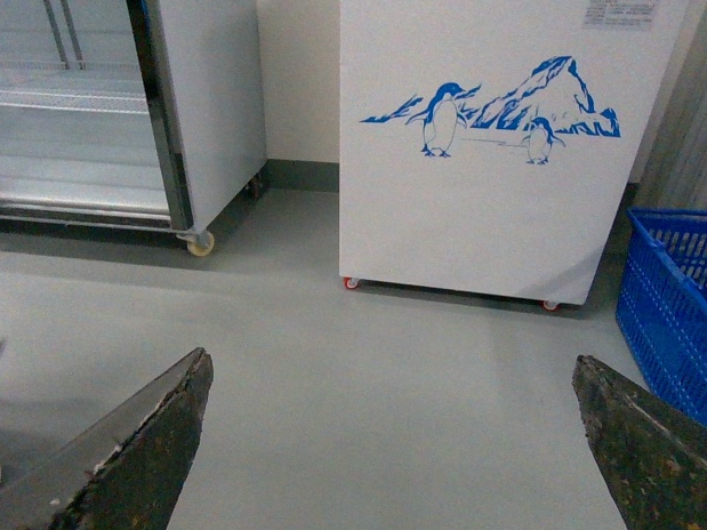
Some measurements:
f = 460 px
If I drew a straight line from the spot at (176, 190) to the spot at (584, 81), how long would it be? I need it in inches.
about 29.7 inches
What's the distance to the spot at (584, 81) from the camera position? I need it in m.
about 0.693 metres
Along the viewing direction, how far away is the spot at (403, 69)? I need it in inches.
about 29.0 inches
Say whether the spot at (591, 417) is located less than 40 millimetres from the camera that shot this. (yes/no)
no
